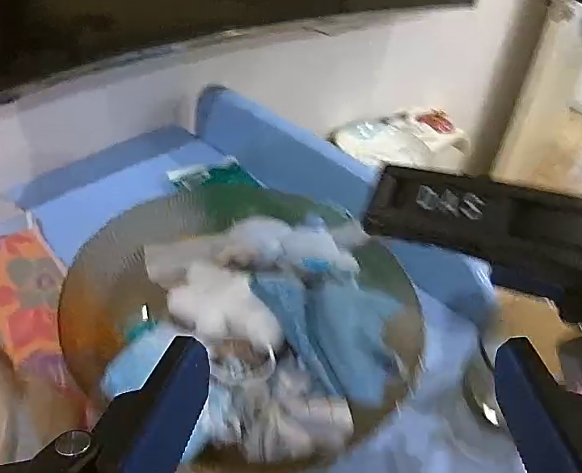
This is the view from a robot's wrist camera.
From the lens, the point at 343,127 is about 0.999m away.
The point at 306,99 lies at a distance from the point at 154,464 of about 0.819m.
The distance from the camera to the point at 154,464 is 0.086m.
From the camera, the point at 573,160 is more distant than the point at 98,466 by 2.453m.
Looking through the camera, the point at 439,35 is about 1.087m away.
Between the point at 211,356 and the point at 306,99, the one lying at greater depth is the point at 306,99.
